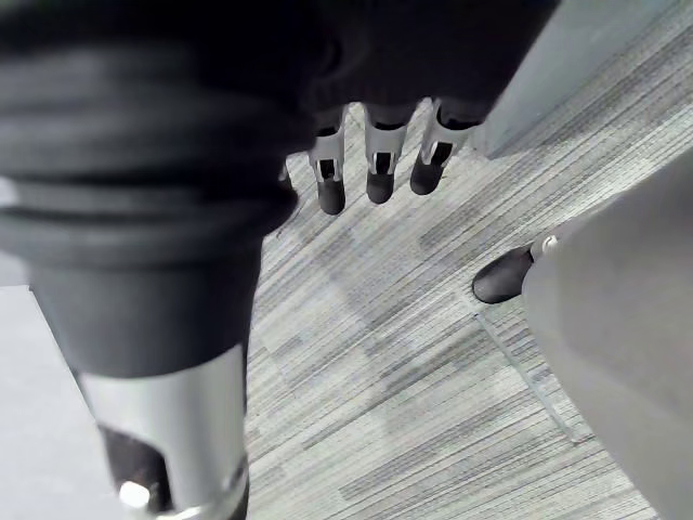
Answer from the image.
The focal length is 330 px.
Relative to the camera, pixel (185, 446) sits at a depth of 6.2 cm.
Measured from the camera, pixel (134, 442) is 6.0 cm away.
Pixel (442, 107) is at a depth of 9.7 cm.
Pixel (270, 352) sits 76.9 cm from the camera.
The actual distance between pixel (442, 107) and pixel (336, 417) is close to 71.1 cm.
Comparing pixel (336, 417) and pixel (378, 100), the more distant object is pixel (336, 417).
The estimated depth of pixel (274, 462) from the camera is 76.7 cm.
